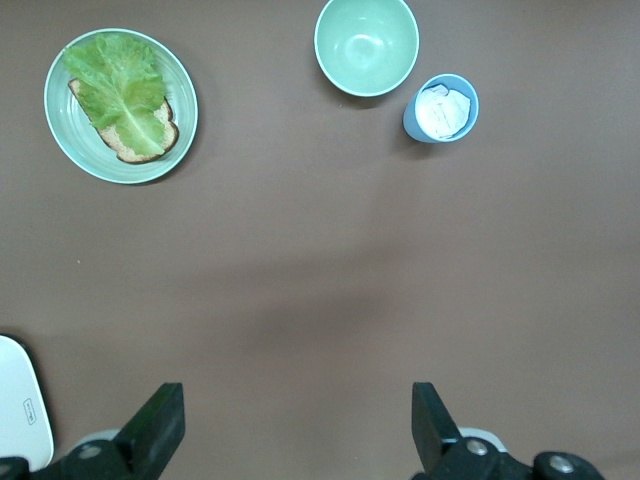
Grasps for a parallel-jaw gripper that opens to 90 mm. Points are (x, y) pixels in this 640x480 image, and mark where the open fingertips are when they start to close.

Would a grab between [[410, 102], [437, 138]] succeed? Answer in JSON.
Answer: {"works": false, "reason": "too_narrow"}

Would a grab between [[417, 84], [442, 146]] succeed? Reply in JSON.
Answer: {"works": true}

